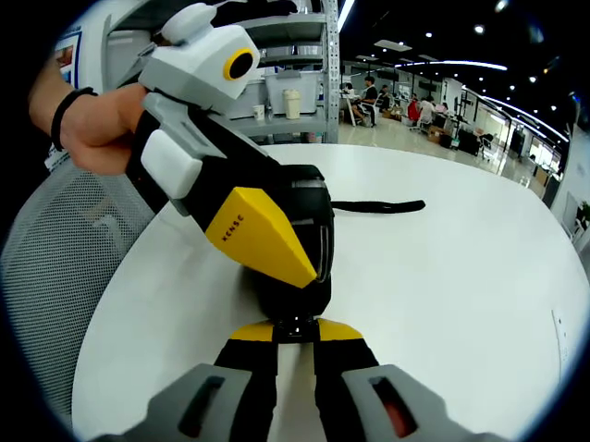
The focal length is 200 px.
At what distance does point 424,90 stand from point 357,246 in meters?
6.605

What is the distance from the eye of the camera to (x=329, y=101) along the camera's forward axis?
28.85 inches

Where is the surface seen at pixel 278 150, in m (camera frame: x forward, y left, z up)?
(0.400, 0.035, 0.152)

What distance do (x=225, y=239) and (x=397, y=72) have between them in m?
6.685

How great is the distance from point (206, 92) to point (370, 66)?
6.661 meters

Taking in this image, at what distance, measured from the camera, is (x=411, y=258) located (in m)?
0.165

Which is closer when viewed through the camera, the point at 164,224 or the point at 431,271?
the point at 431,271

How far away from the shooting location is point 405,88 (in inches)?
162.64

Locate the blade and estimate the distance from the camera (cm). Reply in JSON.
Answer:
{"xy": [295, 325], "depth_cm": 10.4}

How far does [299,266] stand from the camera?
7.8 centimetres

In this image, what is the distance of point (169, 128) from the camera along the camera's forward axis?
0.219 ft

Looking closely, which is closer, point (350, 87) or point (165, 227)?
point (165, 227)

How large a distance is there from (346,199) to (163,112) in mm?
221

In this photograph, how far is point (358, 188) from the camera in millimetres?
266

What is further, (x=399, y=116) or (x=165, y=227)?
(x=399, y=116)

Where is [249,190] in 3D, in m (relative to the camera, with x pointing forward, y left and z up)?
(0.079, 0.019, 0.013)

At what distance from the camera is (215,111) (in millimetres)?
131

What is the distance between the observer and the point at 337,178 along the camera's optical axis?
291mm
